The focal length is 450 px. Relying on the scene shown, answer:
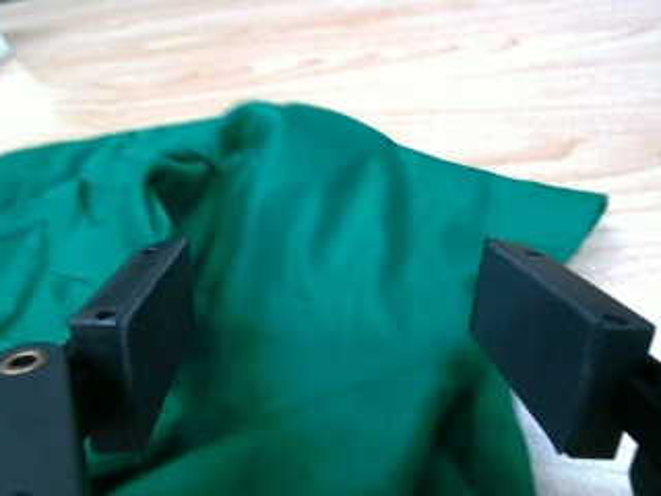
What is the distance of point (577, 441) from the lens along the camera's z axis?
0.075 m

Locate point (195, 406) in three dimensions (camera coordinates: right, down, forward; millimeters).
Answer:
(-41, 47, 131)

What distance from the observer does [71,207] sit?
0.687 feet

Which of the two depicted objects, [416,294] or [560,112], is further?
[560,112]

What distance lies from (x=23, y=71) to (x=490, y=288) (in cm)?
45.0

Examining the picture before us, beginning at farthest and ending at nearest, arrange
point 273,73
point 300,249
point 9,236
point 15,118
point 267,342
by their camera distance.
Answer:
1. point 15,118
2. point 273,73
3. point 9,236
4. point 300,249
5. point 267,342

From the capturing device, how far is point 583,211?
6.85 inches

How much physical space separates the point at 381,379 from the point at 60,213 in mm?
175

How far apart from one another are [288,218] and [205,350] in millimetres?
63

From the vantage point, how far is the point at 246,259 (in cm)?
17.7

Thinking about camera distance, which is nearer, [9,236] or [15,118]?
[9,236]

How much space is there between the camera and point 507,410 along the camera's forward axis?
0.113 metres

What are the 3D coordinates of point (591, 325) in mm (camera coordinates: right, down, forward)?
(38, 11, 70)

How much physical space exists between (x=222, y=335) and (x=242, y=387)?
0.028 metres

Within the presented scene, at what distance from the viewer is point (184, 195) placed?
8.03 inches

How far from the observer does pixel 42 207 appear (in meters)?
0.212

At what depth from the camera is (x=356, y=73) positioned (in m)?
0.277
